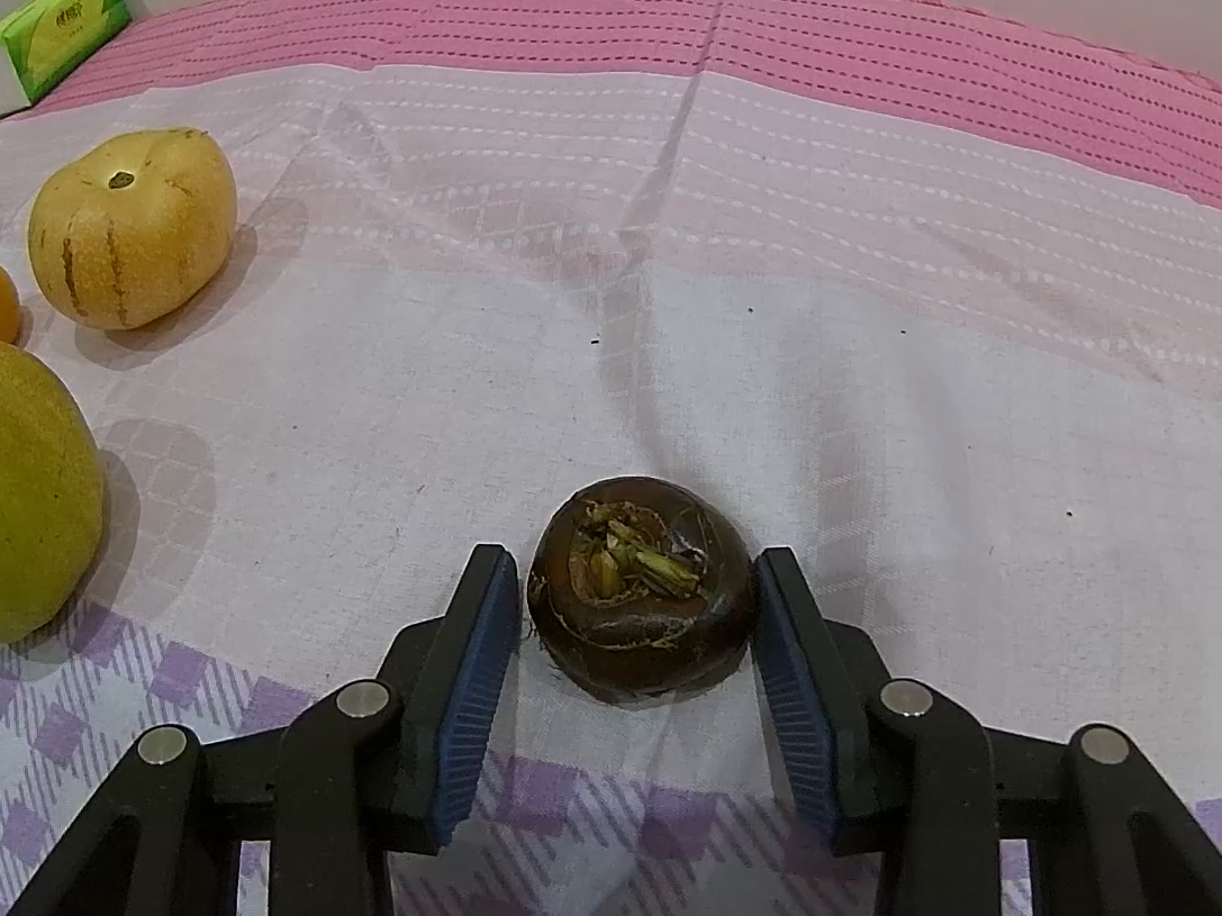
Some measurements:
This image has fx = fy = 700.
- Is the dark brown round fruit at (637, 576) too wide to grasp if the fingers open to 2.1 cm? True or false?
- True.
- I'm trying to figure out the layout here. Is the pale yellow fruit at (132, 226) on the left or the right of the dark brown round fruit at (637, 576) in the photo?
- Left.
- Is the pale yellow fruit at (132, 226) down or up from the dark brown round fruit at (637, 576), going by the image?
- Up.
